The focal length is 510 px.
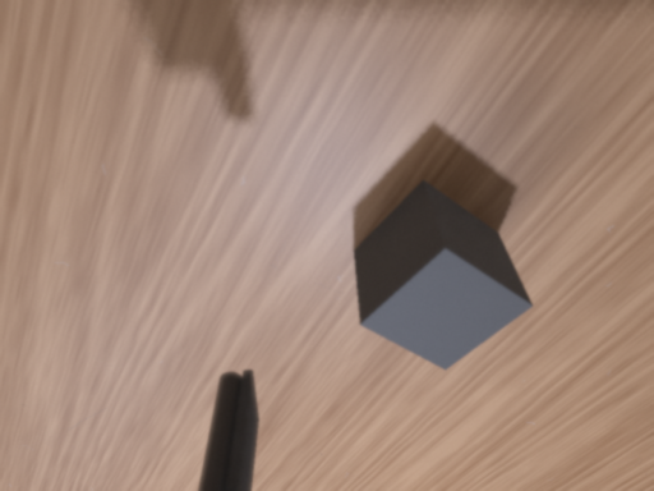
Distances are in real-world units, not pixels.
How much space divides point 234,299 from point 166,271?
27mm

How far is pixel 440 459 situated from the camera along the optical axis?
262 mm

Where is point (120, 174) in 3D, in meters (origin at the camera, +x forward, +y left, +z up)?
(0.158, 0.064, 0.022)

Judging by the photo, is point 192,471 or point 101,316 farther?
point 192,471

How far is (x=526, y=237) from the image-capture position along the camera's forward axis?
17.5 cm

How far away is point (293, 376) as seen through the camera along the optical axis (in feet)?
0.72

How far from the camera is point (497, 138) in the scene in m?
0.15

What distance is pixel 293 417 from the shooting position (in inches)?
9.36

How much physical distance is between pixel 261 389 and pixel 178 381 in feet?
0.12

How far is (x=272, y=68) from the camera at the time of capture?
139 mm

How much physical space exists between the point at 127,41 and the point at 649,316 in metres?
0.21

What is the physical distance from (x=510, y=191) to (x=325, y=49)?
74 mm

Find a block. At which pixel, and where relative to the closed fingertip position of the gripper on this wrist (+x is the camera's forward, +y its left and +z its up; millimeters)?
(436, 279), offset (28, 7, 23)

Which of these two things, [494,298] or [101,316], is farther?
[101,316]

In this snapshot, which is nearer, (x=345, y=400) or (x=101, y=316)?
(x=101, y=316)

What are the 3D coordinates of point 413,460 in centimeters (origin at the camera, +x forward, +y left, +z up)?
(26.3, -4.5, -11.1)

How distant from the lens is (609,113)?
0.485 ft

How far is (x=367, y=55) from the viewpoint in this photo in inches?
5.39
